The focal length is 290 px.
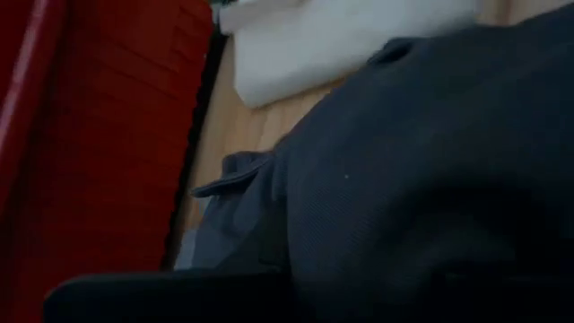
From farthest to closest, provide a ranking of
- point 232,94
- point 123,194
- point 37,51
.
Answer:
point 232,94, point 123,194, point 37,51

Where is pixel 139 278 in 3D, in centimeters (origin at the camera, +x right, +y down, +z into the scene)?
(-1.8, 1.4, 3.5)

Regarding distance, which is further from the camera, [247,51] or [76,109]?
[247,51]

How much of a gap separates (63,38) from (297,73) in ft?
0.83

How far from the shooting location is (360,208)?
0.200 feet

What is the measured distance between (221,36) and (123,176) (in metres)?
0.29

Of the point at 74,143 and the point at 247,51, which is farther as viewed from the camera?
the point at 247,51

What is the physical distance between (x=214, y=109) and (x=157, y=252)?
234mm

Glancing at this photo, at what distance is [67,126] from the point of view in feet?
1.01

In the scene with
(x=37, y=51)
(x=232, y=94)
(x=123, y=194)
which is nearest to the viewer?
(x=37, y=51)

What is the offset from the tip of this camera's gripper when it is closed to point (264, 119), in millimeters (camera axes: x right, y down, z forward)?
(-46, -81, 302)

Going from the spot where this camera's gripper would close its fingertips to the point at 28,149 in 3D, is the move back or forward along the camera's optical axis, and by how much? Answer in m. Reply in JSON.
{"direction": "forward", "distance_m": 0.172}

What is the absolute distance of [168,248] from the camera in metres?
0.46

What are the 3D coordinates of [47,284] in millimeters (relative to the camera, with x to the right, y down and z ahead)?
(-255, 127, 302)

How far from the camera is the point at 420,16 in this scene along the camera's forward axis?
0.949 ft

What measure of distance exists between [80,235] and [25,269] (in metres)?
0.05

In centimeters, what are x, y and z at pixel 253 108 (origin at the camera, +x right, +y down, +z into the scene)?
(-5.1, -8.0, 41.8)

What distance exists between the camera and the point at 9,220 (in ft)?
0.89

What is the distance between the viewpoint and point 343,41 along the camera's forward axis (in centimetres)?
33.2

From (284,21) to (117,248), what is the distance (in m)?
0.37

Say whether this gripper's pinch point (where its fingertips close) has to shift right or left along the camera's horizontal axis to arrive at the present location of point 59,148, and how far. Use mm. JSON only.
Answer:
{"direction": "left", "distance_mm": 253}

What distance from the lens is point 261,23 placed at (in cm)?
41.1

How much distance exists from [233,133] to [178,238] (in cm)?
18.5

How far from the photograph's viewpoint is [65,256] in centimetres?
31.5

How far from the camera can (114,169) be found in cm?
35.3

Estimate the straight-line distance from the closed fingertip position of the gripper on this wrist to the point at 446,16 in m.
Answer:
0.27
